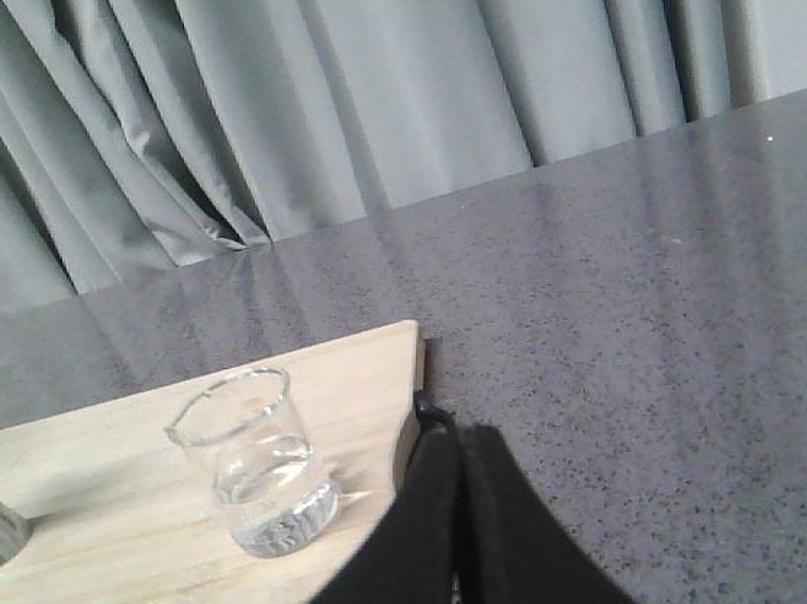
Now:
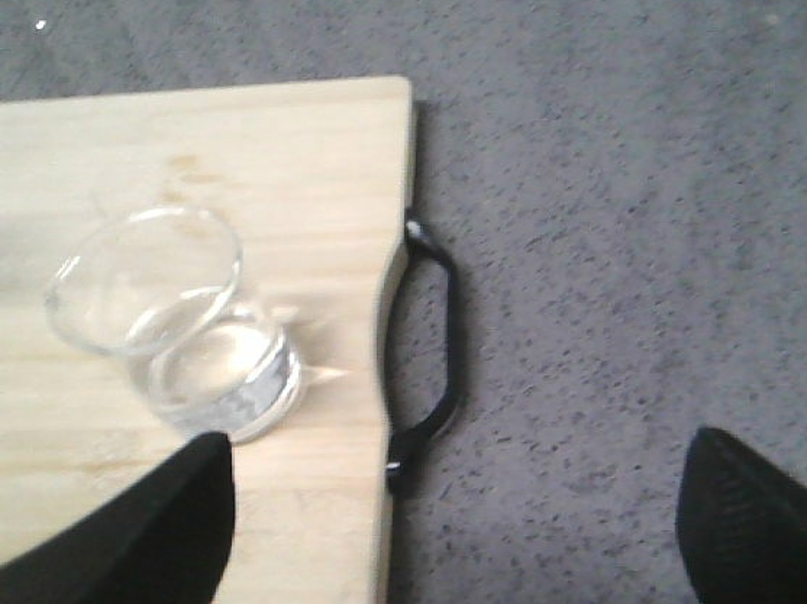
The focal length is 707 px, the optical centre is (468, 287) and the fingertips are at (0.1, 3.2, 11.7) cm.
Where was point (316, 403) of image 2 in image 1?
[349, 515]
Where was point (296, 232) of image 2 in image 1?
[336, 420]
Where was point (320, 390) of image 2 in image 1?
[352, 507]
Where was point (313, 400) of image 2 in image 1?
[347, 514]
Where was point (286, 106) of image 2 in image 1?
[329, 353]
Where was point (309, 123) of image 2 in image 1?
[346, 358]
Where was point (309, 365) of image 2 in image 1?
[343, 494]
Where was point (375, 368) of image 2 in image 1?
[393, 486]
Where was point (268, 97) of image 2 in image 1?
[317, 350]
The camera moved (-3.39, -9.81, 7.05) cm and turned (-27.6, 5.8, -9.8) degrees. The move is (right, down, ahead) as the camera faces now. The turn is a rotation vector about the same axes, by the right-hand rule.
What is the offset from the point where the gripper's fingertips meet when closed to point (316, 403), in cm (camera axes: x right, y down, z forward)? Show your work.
Match in image 1: (349, 515)
Lens distortion: small
With the camera's turn undone = (349, 515) rotated by (27.6, -5.8, 9.8) degrees = (270, 139)
Parallax in y = 139 - 403 = -264 px
Pixels from centre = 139 - 287 = -148 px
Depth = (focal length * move down - pixels from centre * move ahead) / parallax = (707 * (-9.81) - (-148) * 7.05) / (-264) = (-6935.67 - (-1043.4)) / (-264) = -5892.27 / (-264) = 22.3 cm
Right of the camera = (x - centre x) * depth / focal length = (316 - 468) * 22.3 / 707 = -4.8 cm
Down from the camera = (y - centre y) * depth / focal length = (403 - 287) * 22.3 / 707 = 3.7 cm
From the fingertips = (right, down, depth) - fingertips = (-4.8, 3.7, 22.3) - (0.1, 3.2, 11.7) = (-4.9, 0.5, 10.6) cm
Between the fingers? no
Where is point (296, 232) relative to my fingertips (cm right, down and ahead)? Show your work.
Match in image 1: (336, 420)
Lens distortion: small
With the camera's turn undone = (336, 420) rotated by (27.6, -5.8, 9.8) degrees = (262, 39)
Parallax in y = 39 - 232 = -193 px
Pixels from centre = 39 - 287 = -248 px
Depth = (focal length * move down - pixels from centre * move ahead) / parallax = (707 * (-9.81) - (-248) * 7.05) / (-193) = (-6935.67 - (-1748.4)) / (-193) = -5187.27 / (-193) = 26.9 cm
Right of the camera = (x - centre x) * depth / focal length = (296 - 468) * 26.9 / 707 = -6.5 cm
Down from the camera = (y - centre y) * depth / focal length = (232 - 287) * 26.9 / 707 = -2.1 cm
From the fingertips = (right, down, depth) - fingertips = (-6.5, -2.1, 26.9) - (0.1, 3.2, 11.7) = (-6.6, -5.3, 15.2) cm
Between the fingers? no
